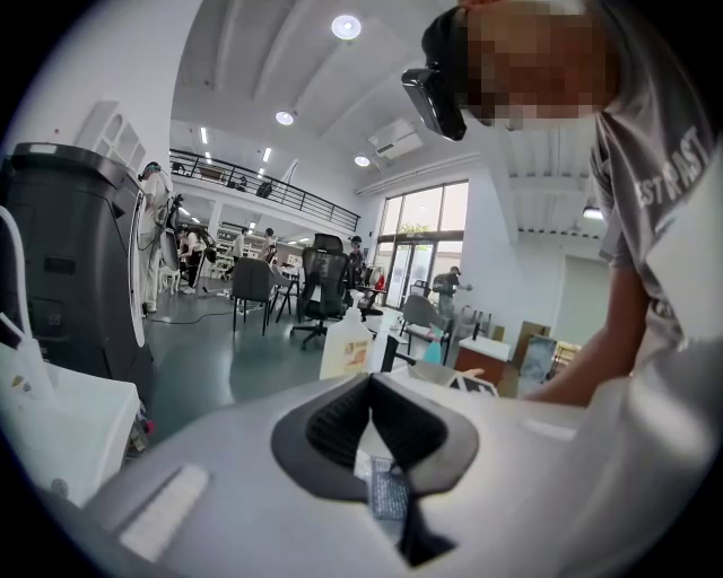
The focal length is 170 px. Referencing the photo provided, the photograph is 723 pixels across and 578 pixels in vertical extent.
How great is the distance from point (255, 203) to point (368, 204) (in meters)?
4.27

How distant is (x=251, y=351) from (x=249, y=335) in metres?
0.35

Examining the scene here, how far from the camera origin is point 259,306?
2723 mm

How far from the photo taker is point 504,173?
1.52 metres

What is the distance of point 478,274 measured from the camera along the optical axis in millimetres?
3689

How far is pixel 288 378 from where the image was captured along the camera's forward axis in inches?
44.85

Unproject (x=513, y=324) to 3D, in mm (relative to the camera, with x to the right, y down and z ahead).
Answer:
(3242, 807, 3017)

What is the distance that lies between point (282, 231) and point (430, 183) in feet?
18.68

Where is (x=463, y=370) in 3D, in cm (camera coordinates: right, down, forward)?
(84.1, 71.5, 126.4)

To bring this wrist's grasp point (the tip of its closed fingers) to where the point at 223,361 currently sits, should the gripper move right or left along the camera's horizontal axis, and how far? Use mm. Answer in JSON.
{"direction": "left", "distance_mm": 1139}

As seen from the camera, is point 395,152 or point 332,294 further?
point 395,152

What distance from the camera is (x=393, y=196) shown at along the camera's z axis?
20.243ft

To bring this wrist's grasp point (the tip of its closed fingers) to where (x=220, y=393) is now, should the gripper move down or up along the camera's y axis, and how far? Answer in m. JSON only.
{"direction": "down", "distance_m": 0.599}

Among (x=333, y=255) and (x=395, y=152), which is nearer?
(x=333, y=255)

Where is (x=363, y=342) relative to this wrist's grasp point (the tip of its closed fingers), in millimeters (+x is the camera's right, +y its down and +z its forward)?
(-14, 81, 295)

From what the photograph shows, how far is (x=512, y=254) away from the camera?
315.5cm

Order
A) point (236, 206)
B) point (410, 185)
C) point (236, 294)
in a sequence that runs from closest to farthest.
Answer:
point (236, 294), point (236, 206), point (410, 185)

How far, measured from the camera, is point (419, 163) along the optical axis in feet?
15.05

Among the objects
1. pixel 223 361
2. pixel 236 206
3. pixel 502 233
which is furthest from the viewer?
pixel 236 206

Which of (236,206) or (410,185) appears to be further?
(410,185)

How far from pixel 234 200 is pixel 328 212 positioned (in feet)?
10.77

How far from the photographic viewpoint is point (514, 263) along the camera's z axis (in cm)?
310.7

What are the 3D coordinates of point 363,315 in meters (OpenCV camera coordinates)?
(-0.035, 0.372, 2.267)

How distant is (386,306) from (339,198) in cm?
463.3

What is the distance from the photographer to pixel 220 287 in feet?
10.96

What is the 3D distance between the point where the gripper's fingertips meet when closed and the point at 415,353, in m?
2.31

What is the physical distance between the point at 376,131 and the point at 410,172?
175.7 cm
